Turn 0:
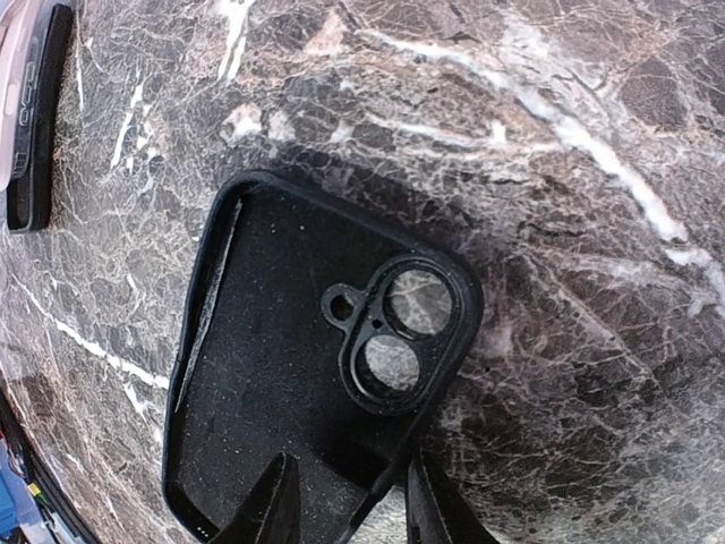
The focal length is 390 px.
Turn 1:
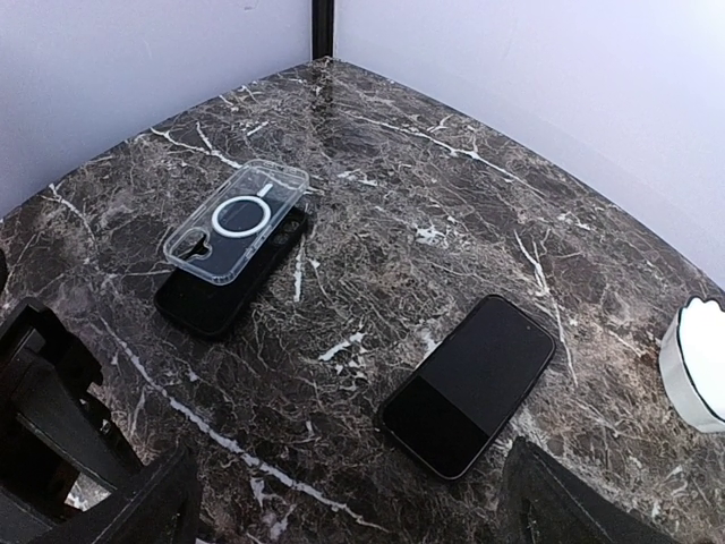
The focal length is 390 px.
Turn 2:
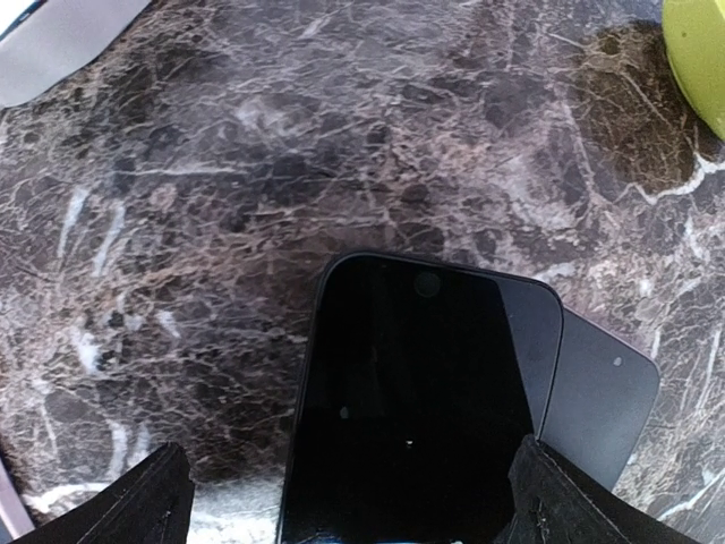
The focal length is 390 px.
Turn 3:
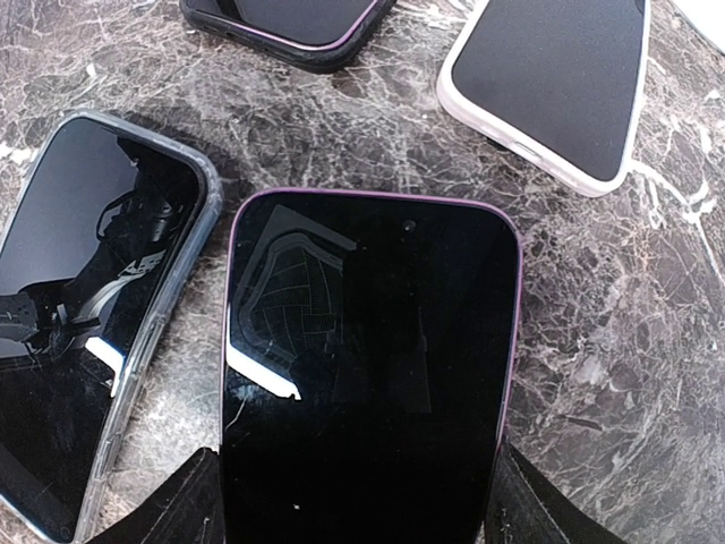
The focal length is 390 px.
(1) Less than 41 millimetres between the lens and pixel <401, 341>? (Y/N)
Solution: N.
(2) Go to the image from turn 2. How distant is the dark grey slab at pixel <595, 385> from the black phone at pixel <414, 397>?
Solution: 64 millimetres.
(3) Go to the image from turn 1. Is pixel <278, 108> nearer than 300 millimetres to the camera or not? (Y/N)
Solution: N.
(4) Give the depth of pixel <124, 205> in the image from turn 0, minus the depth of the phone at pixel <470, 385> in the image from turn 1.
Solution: -118 millimetres.
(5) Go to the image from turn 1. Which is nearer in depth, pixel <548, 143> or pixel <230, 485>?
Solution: Pixel <230, 485>.
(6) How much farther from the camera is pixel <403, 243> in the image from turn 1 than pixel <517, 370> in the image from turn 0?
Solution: 273 millimetres.
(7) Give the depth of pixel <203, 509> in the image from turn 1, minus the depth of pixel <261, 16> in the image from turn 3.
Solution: 94 millimetres.
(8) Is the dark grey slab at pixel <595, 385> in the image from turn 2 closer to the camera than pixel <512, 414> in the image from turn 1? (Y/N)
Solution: Y.
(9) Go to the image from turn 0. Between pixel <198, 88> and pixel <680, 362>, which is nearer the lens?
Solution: Pixel <680, 362>.
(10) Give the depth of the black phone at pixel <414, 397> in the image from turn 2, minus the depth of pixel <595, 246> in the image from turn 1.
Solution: -265 millimetres.
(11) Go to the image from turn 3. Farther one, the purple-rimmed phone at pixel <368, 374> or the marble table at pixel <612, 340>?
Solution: The marble table.
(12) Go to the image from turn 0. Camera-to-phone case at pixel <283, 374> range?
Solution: 107 millimetres.
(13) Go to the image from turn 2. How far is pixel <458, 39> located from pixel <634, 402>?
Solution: 145 millimetres.
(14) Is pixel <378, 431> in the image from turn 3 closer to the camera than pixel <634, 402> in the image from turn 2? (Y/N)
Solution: Y.
